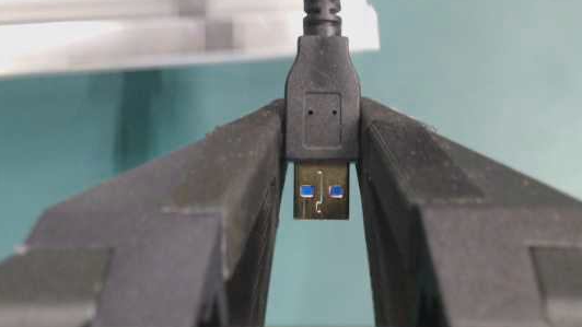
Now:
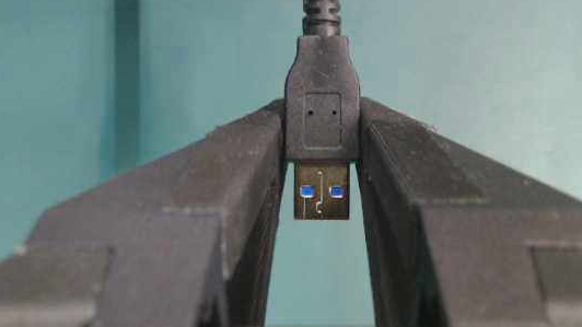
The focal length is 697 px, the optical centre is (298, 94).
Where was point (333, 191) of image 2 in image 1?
moved
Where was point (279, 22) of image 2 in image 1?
hidden
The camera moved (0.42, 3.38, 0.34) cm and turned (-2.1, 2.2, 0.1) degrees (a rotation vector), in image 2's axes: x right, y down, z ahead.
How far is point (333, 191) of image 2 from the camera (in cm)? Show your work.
Match in image 1: it moved, so can't triangulate
Estimated depth ~ 13.3 cm
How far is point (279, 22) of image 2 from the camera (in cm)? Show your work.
Match in image 1: hidden, so can't triangulate
Estimated depth ~ 21.7 cm
